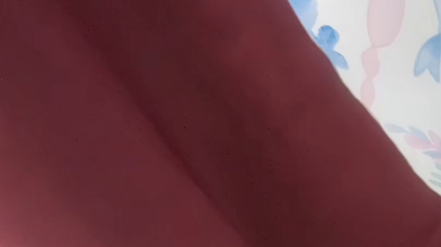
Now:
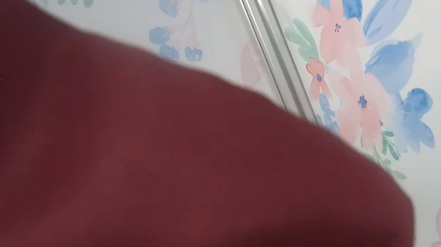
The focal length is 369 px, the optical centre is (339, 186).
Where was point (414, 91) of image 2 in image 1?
[323, 28]
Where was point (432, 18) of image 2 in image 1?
out of view
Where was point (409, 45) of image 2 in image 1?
out of view
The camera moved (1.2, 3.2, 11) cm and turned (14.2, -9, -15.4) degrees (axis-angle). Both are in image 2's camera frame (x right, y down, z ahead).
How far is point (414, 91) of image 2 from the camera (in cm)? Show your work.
In image 1: (323, 28)
Lens distortion: small, but non-square pixels can throw off triangulation
Depth by eye ≈ 36.8 cm
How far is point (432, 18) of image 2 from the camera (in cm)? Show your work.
In image 1: out of view, so can't triangulate
Depth by eye ≈ 31.5 cm
